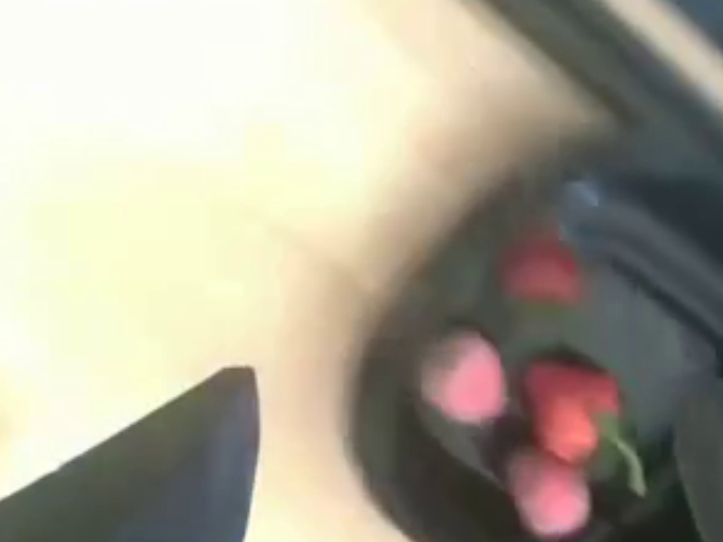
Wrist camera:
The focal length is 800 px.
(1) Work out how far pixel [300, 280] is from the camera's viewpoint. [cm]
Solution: Pixel [300, 280] sits about 28.1 cm away.
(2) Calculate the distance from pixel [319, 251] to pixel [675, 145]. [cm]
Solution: I'd say 12.1 cm.
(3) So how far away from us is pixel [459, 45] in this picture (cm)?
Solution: Roughly 26.9 cm.
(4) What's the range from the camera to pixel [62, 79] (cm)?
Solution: The depth is 26.3 cm.
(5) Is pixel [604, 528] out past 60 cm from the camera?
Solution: no
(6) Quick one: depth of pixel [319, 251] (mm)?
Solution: The camera is 279 mm from pixel [319, 251].
